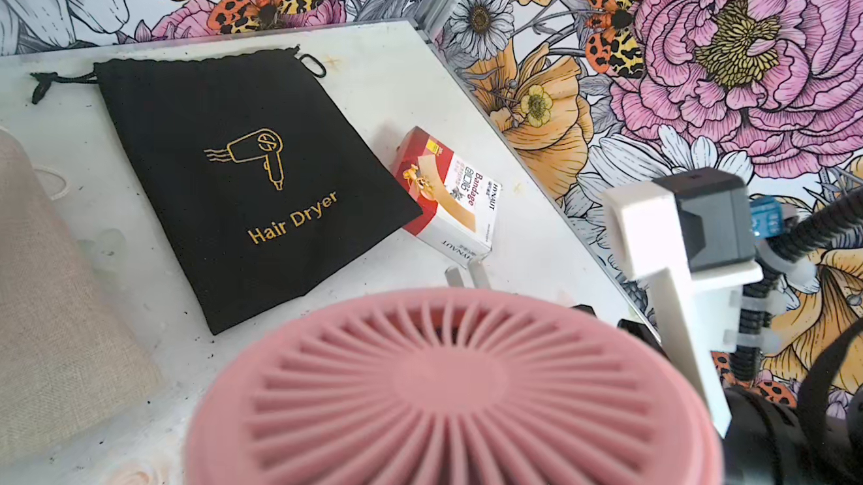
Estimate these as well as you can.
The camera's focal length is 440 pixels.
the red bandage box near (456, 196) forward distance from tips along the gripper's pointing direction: 15.6 inches
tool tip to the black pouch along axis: 12.5 inches
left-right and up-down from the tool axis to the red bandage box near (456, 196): 0.1 inches to the right, then 5.5 inches down
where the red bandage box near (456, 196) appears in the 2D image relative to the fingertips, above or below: above
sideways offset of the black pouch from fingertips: 6.8 inches to the left
